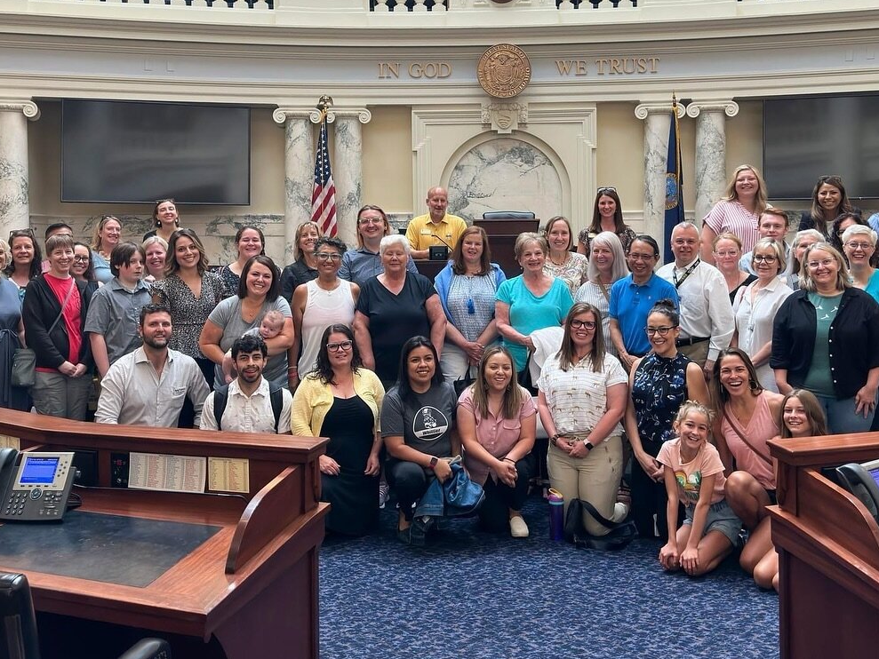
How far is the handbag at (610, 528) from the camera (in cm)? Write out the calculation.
Edges: (565, 506), (633, 538)
True span ≈ 38.4 cm
Apparent span = √((633 - 565)² + (538 - 506)²) = 75 px
Focal length ≈ 920 px
Distance = focal length · true span / apparent span = 920 · 38.4 / 75 = 471.0 cm
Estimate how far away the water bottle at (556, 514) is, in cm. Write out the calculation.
Edges: (553, 488), (558, 541)
True span ≈ 27.4 cm
Apparent span = √((558 - 553)² + (541 - 488)²) = 53 px
Distance = focal length · true span / apparent span = 920 · 27.4 / 53 = 475.6 cm
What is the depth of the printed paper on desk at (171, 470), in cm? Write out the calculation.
Edges: (129, 470), (206, 475)
True span ≈ 24.7 cm
Apparent span = √((206 - 129)² + (475 - 470)²) = 77 px
Distance = focal length · true span / apparent span = 920 · 24.7 / 77 = 295.1 cm
